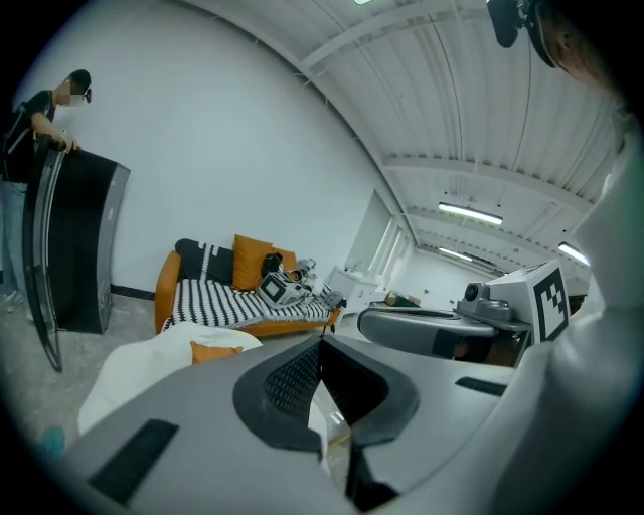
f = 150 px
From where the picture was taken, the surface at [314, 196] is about 1.8 m away.
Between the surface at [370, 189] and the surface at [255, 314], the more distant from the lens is the surface at [370, 189].
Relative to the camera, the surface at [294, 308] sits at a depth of 1.4 m.
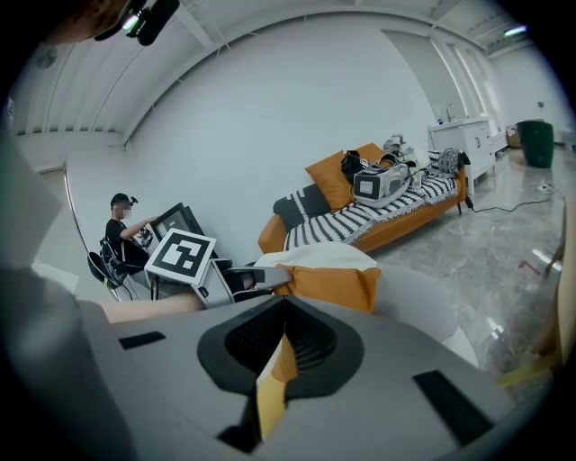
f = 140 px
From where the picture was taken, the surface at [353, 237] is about 0.8 m away.
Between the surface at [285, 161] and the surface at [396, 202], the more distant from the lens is the surface at [285, 161].
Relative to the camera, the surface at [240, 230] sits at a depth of 1.6 m.
